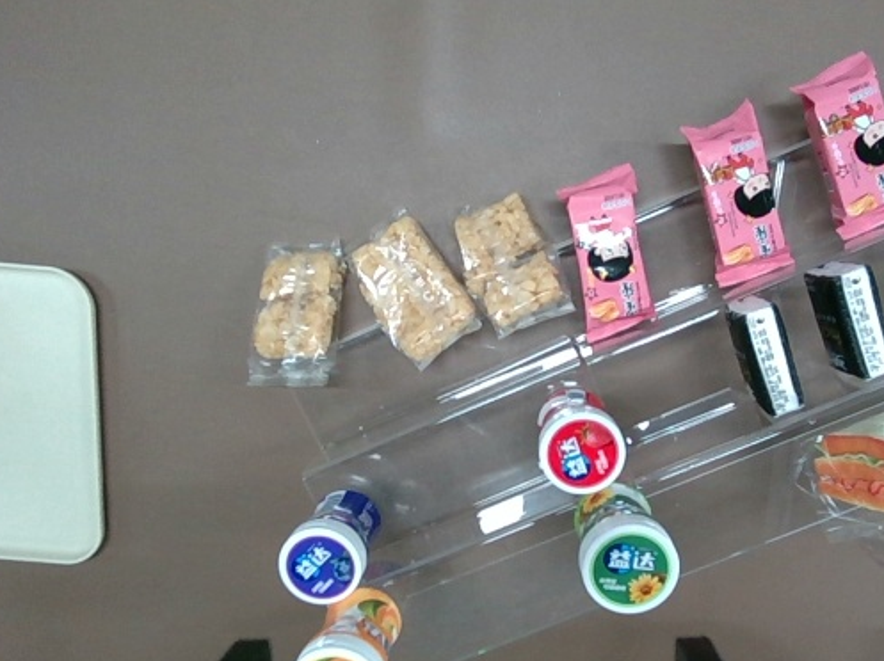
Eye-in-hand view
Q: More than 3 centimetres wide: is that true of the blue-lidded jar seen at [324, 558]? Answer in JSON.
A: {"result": true}
